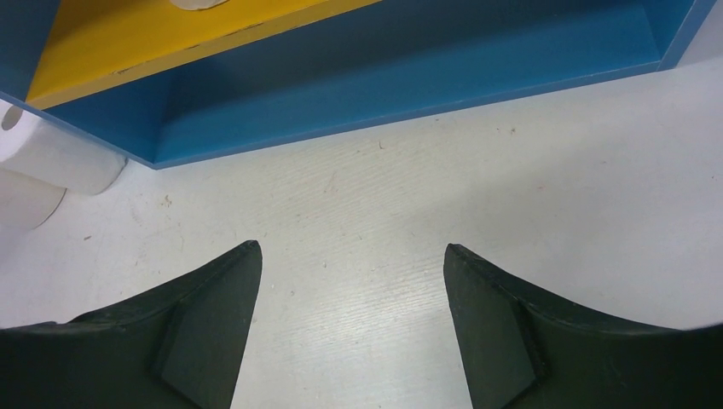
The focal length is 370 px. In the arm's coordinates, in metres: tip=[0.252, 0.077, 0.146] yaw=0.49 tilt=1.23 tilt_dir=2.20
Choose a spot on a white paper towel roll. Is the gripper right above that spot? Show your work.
White paper towel roll: pixel (46, 153)
Going straight down, the gripper lands at: (425, 287)
Error right in the picture ≈ -0.387 m
Error up in the picture ≈ 0.150 m
Picture right, in the arm's axes = (cos(yaw), sin(yaw)) = (cos(0.49), sin(0.49)) = (0.882, 0.471)
Picture up, in the arm's axes = (-sin(yaw), cos(yaw)) = (-0.471, 0.882)
Move = error right × picture right + error up × picture up = -0.387 × (0.882, 0.471) + 0.150 × (-0.471, 0.882) = (-0.412, -0.050) m
New position = tip + move = (0.252, 0.077) + (-0.412, -0.050) = (-0.160, 0.027) m
Distance to move = √((-0.412)² + (-0.050)²) = 0.415 m
Lined up (within 0.02 m)? 0.415 ≥ 0.02, so no
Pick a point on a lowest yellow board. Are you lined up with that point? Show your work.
Lowest yellow board: pixel (118, 40)
Going straight down, the gripper lands at: (425, 287)
Error right in the picture ≈ -0.202 m
Error up in the picture ≈ 0.184 m
Picture right, in the arm's axes = (cos(yaw), sin(yaw)) = (cos(0.49), sin(0.49)) = (0.882, 0.471)
Picture up, in the arm's axes = (-sin(yaw), cos(yaw)) = (-0.471, 0.882)
Move = error right × picture right + error up × picture up = -0.202 × (0.882, 0.471) + 0.184 × (-0.471, 0.882) = (-0.265, 0.067) m
New position = tip + move = (0.252, 0.077) + (-0.265, 0.067) = (-0.013, 0.144) m
Distance to move = √((-0.265)² + 0.067²) = 0.273 m
Lined up (within 0.02 m)? 0.273 ≥ 0.02, so no
